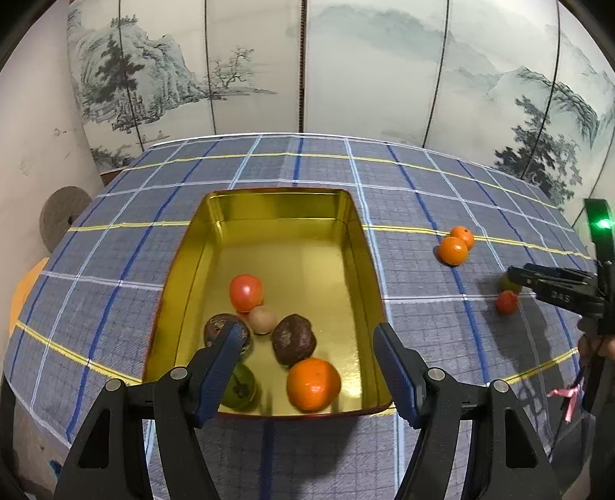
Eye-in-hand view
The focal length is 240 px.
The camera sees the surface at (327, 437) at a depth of 14.1 cm.
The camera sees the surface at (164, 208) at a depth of 33.0 cm.
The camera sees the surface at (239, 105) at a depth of 87.9 cm.
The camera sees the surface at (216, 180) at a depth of 38.4 cm.
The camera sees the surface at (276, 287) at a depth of 23.7 cm.
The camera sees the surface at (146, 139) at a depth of 102.7 cm.
